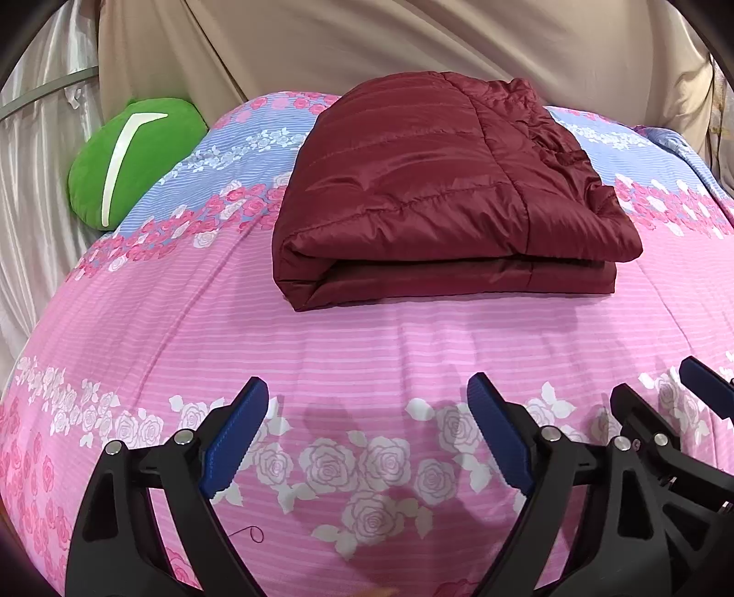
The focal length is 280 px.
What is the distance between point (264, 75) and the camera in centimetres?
39.3

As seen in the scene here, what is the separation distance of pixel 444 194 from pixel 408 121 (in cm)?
9.2

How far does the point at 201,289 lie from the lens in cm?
20.0

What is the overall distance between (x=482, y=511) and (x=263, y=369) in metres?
0.132

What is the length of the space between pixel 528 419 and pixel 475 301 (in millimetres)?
97

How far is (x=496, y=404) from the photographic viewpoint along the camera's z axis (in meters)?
0.084

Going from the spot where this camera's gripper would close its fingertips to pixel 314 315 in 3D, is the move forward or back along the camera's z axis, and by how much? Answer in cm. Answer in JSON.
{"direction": "forward", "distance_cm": 4.0}

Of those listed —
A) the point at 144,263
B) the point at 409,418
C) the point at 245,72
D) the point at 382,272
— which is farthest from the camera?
the point at 245,72

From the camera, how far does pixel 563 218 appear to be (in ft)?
0.391

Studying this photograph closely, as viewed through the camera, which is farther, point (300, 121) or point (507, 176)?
point (300, 121)

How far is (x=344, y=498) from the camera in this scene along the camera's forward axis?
0.096m

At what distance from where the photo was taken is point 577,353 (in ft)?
0.410

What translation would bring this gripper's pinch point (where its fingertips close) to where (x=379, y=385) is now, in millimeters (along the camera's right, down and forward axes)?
(7, 7, 3)

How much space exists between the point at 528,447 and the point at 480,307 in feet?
0.347

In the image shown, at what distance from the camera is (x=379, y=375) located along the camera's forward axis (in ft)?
0.451

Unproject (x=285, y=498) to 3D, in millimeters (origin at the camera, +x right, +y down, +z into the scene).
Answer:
(-35, 87, 97)

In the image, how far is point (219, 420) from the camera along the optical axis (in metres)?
0.076

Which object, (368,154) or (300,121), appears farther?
(300,121)

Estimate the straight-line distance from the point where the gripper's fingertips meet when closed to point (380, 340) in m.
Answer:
0.027

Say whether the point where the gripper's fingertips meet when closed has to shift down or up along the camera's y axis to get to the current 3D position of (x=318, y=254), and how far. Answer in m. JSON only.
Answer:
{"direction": "up", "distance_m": 0.059}

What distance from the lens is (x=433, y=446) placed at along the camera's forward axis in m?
0.108

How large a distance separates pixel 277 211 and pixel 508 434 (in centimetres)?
27.5

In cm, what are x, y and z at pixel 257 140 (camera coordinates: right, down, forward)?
(-18.4, -27.2, 39.4)

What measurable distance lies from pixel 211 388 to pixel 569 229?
0.727ft

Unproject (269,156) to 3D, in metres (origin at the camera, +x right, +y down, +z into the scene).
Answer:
(-0.143, -0.213, 0.360)

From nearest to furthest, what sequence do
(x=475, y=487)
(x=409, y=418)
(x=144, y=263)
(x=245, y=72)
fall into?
(x=475, y=487), (x=409, y=418), (x=144, y=263), (x=245, y=72)

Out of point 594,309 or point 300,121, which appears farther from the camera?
point 300,121
